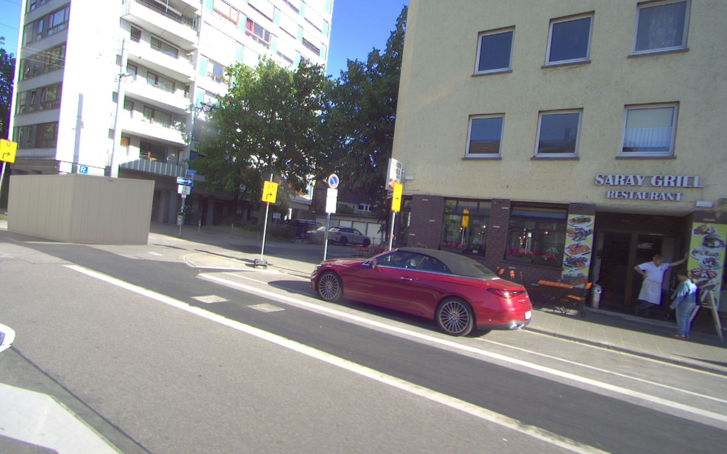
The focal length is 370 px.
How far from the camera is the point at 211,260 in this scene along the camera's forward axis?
1257 cm

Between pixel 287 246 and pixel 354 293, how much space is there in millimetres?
16579

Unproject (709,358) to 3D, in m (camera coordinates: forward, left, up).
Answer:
(7.15, -6.58, -2.24)

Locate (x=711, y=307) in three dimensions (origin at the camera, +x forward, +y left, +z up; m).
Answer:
(8.64, -8.01, -1.57)

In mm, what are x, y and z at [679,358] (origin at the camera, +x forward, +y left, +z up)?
(6911, -5813, -2170)

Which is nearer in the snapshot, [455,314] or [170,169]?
[455,314]

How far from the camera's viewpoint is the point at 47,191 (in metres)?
33.9

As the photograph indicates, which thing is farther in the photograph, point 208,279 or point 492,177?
point 492,177

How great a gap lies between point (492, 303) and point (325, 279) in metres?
3.56

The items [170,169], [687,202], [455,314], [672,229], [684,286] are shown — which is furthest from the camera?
[170,169]

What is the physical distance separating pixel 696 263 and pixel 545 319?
4091 mm

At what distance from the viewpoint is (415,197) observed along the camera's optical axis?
13.4 meters

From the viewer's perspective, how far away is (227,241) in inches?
858

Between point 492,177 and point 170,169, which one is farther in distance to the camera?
point 170,169

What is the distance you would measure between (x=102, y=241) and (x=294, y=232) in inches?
556

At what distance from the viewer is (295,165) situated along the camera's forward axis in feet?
97.5

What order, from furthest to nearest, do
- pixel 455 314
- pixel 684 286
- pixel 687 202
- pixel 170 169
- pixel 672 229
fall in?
pixel 170 169 > pixel 672 229 > pixel 687 202 > pixel 684 286 > pixel 455 314

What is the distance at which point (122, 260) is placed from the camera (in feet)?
33.3

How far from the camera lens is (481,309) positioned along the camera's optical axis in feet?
21.1

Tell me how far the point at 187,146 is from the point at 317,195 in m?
30.0

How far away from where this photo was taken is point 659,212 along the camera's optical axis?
10.4m

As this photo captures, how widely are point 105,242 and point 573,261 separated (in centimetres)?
1626

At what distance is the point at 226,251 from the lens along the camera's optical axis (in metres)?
16.7
